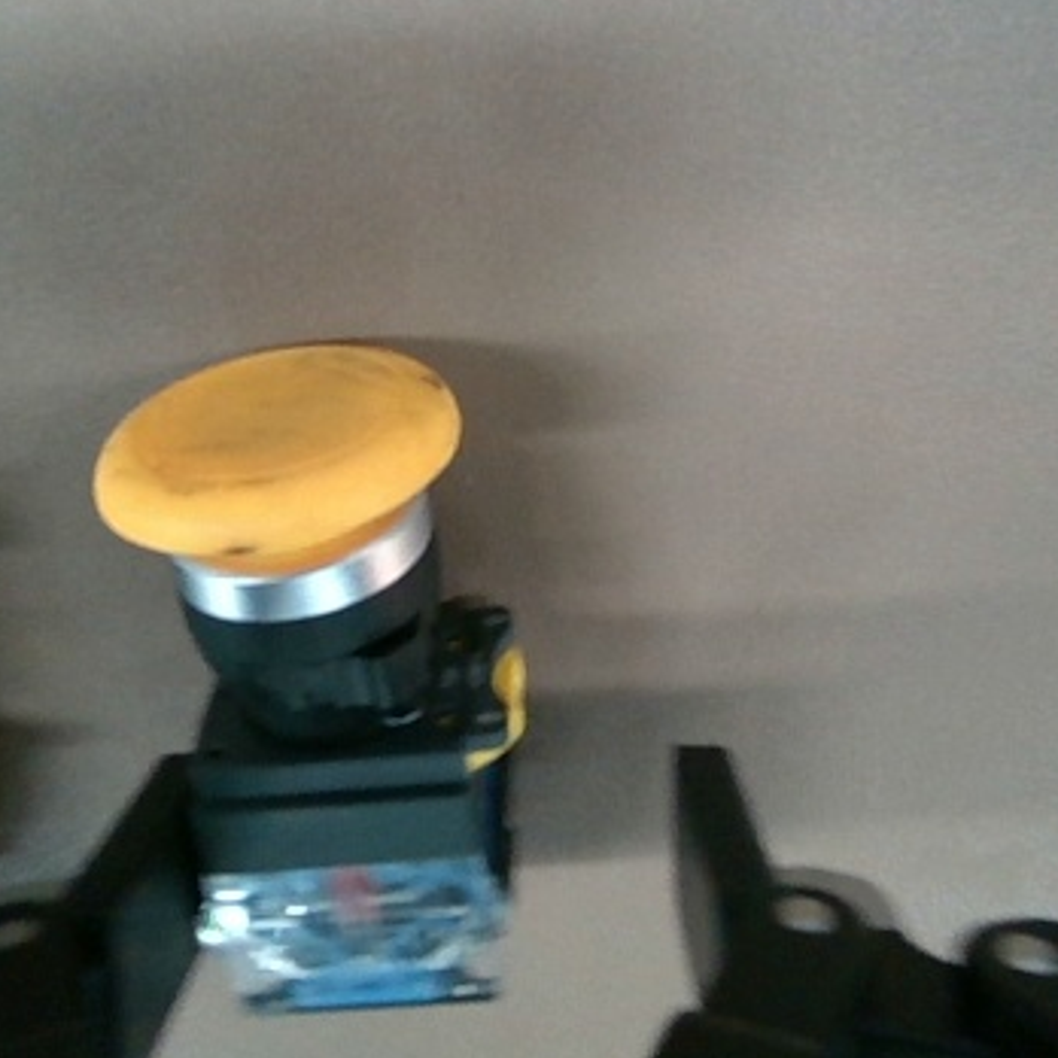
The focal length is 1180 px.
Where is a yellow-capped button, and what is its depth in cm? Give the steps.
Location: (266, 466)
Endpoints: (98, 459), (451, 459)
Apparent size = 451 - 98 = 353 px
Physical size: about 3.6 cm
Distance = focal length * physical size / apparent size = 1180 * 3.6 / 353 = 12.0 cm
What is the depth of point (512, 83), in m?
0.130
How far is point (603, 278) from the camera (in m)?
0.139
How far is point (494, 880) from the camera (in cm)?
13.7
